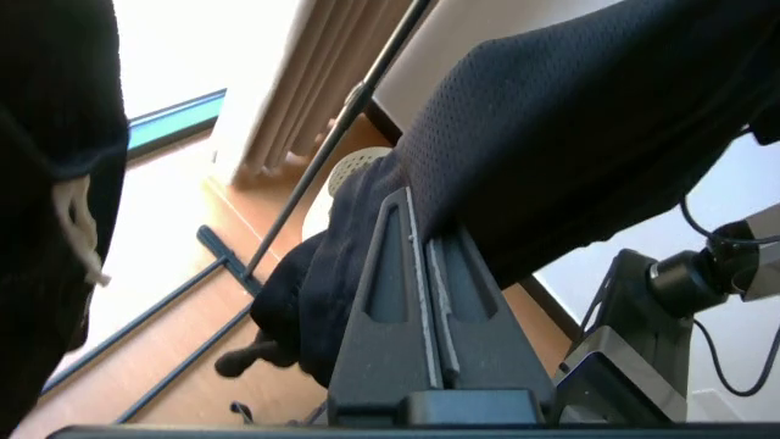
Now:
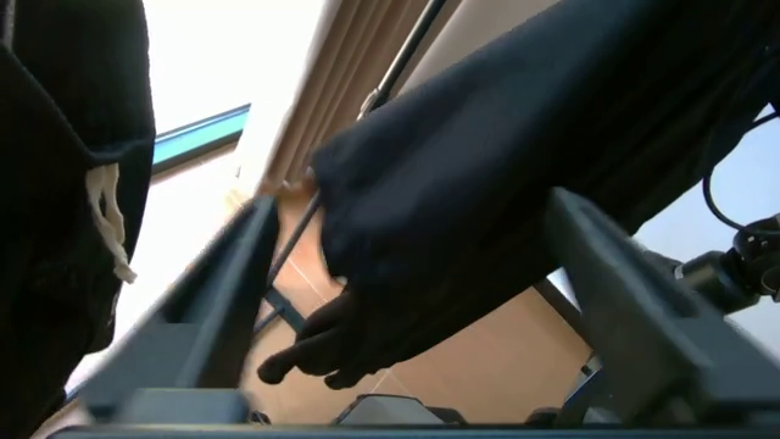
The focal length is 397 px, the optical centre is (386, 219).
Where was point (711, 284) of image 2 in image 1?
[684, 283]
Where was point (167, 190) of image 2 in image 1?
[146, 176]
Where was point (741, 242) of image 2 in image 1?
[713, 244]
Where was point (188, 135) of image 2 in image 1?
[164, 120]
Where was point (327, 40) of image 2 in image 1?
[307, 28]
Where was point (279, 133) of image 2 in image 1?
[258, 121]
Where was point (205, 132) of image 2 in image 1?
[180, 117]
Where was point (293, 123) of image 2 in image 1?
[272, 111]
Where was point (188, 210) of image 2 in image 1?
[163, 198]
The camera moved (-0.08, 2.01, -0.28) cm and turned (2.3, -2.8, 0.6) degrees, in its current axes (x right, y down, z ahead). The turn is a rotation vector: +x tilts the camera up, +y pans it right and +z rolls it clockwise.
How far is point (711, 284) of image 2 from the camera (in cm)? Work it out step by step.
Match in image 1: (684, 283)
Lens distortion: small
Without the rotation = (684, 283) rotated by (-2.3, 2.8, -0.6) degrees = (719, 299)
Parallax in y = 299 - 284 = 15 px
Pixels from centre = 299 - 219 = 80 px
Depth = (focal length * move down - pixels from centre * move ahead) / parallax = (397 * 2.01 - 80 * (-0.28)) / 15 = (797.97 - (-22.4)) / 15 = 820.37 / 15 = 54.7 cm
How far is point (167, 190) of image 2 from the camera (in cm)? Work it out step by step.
Match in image 1: (146, 176)
Lens distortion: small
Without the rotation = (146, 176) rotated by (-2.3, 2.8, -0.6) degrees = (172, 195)
Parallax in x = 172 - 167 = 5 px, too small to triangulate
Depth ~ 122.9 cm
